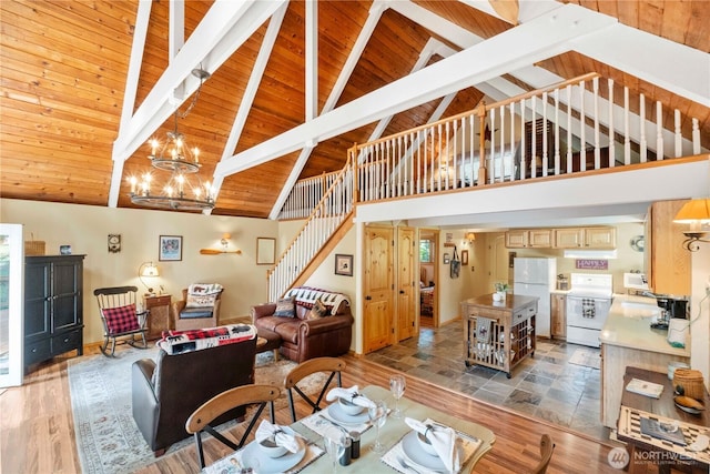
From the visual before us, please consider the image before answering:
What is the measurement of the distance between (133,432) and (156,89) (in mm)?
3362

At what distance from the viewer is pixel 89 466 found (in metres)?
2.57

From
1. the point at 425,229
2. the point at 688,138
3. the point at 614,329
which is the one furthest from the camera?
the point at 425,229

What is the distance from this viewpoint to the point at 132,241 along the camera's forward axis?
6215mm

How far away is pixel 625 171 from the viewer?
9.12 feet

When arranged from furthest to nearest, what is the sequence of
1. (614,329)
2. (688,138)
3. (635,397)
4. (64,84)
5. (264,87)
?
(264,87), (64,84), (614,329), (688,138), (635,397)

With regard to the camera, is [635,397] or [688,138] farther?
[688,138]

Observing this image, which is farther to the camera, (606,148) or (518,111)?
(518,111)

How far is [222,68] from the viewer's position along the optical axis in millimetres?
5035

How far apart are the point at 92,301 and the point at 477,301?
6.72 meters

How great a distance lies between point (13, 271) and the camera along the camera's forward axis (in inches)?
160

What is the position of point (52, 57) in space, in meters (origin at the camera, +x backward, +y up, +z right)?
(-3.86, 2.18, -3.67)

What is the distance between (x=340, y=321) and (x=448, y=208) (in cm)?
244

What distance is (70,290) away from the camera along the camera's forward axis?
16.3 feet

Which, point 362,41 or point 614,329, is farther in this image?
point 362,41

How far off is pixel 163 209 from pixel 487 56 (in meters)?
6.62

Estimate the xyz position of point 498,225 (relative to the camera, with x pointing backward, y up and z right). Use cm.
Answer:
(-511, 18, 231)

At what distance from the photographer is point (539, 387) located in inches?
160

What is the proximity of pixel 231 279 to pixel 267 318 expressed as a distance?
254 centimetres

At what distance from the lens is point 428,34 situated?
660 centimetres

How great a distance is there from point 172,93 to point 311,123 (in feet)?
5.12

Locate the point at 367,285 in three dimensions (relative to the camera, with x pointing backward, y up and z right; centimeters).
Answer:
(-529, -81, 21)

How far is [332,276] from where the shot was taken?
575 cm
